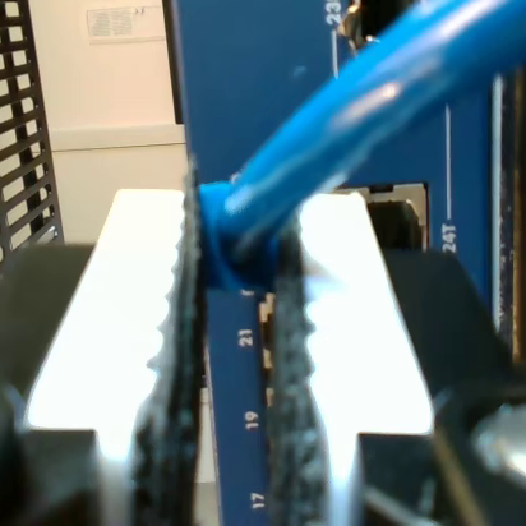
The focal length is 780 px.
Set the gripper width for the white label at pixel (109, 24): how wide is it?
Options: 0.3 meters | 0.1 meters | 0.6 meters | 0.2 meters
0.1 meters
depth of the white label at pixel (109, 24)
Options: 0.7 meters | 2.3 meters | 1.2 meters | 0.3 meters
2.3 meters
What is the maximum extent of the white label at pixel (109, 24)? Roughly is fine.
0.2 meters
